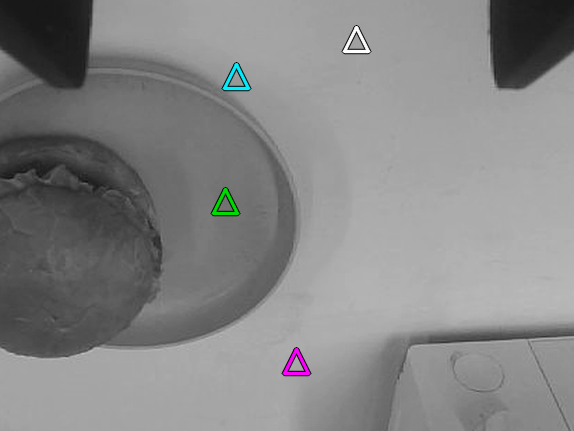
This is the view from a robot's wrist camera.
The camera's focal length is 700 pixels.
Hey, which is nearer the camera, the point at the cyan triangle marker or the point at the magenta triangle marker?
The point at the cyan triangle marker
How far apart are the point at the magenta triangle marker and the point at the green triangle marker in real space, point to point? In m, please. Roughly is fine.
0.17 meters
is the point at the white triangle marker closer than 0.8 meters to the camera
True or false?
True
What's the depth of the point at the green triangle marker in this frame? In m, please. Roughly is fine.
0.44 meters
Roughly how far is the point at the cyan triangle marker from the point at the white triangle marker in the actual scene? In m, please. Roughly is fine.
0.07 meters
